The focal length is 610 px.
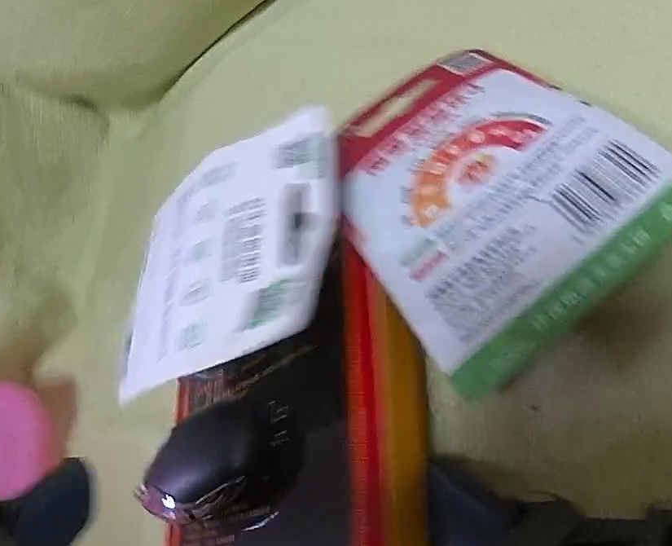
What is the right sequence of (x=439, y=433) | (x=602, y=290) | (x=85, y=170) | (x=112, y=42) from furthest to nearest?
(x=85, y=170) > (x=112, y=42) > (x=439, y=433) > (x=602, y=290)

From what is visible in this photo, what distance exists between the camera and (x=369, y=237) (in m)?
0.179

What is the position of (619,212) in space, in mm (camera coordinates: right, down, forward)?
(65, -15, 127)

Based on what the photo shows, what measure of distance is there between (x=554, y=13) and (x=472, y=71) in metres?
0.037

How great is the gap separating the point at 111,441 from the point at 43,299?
226 millimetres

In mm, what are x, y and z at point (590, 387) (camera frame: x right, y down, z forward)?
(60, 25, 130)

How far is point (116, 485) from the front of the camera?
267mm

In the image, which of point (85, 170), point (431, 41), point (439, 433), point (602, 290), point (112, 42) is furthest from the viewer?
point (85, 170)

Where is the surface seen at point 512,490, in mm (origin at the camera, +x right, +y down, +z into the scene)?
(43, 51, 134)

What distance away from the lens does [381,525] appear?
137 mm

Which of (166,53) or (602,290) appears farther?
(166,53)

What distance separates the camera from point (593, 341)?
0.134 metres

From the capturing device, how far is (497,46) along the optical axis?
196mm

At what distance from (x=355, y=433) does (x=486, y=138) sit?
88mm

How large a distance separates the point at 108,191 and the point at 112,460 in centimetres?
29.6

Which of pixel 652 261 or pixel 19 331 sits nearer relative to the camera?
pixel 652 261

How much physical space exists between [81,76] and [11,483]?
0.317 metres

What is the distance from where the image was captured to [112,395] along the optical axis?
30.5 cm

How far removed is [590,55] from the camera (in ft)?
0.541

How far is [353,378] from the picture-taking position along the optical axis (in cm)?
16.4

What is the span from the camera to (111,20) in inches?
14.65

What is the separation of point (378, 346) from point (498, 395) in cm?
3.6
